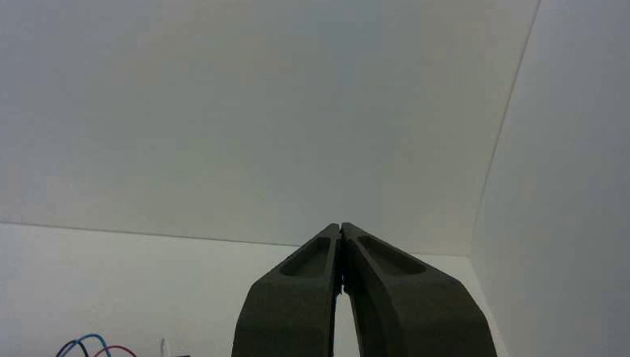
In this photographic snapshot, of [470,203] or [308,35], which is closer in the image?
[308,35]

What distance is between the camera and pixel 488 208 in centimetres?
58.5

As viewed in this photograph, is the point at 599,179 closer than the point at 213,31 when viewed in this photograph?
Yes

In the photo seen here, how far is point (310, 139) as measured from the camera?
0.57 meters

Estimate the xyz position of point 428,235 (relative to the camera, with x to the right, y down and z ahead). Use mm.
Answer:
(214, 108, 640)

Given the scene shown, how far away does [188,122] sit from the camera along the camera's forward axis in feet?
1.87

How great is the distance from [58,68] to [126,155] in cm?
16.7

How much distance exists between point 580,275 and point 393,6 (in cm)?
42.3

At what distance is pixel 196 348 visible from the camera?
48.3 centimetres

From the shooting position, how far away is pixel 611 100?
0.37m

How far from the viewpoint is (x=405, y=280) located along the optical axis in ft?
0.28

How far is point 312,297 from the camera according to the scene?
0.256 ft

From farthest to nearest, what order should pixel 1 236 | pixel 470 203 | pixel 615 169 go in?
1. pixel 1 236
2. pixel 470 203
3. pixel 615 169

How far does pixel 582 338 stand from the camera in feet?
1.30

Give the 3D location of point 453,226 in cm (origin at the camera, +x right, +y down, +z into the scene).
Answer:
(25.7, 9.0, 63.0)

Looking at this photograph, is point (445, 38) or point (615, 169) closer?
point (615, 169)

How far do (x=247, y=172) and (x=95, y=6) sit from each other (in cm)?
33.3

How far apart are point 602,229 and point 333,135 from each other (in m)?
0.37

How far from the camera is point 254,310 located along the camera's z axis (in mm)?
73

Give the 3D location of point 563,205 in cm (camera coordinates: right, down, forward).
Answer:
(32.0, 3.4, 43.1)

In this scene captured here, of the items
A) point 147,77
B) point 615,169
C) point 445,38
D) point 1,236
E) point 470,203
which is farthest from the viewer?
point 1,236

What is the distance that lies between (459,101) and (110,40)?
1.796 ft

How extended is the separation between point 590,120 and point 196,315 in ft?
1.96
